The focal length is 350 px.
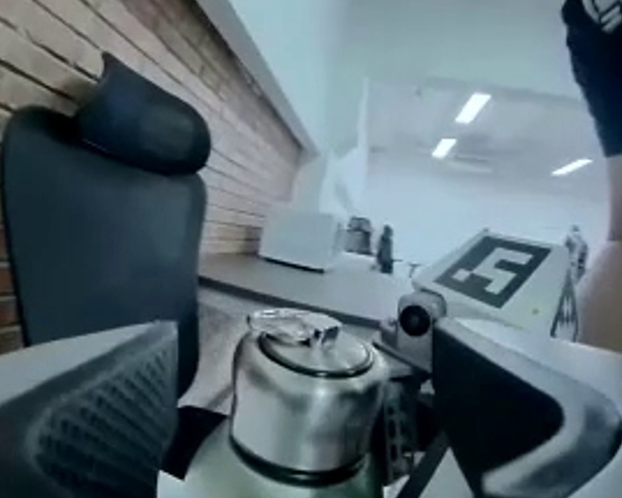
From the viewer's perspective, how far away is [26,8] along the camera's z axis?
33.0 centimetres

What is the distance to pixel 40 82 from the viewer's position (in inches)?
16.21

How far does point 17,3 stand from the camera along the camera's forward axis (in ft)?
1.031

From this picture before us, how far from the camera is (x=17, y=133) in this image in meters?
0.374

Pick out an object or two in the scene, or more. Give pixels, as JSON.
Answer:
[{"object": "lid", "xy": [306, 404]}]

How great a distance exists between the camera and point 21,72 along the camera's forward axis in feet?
1.238

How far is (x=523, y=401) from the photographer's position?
7.3cm

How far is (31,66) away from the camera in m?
0.385
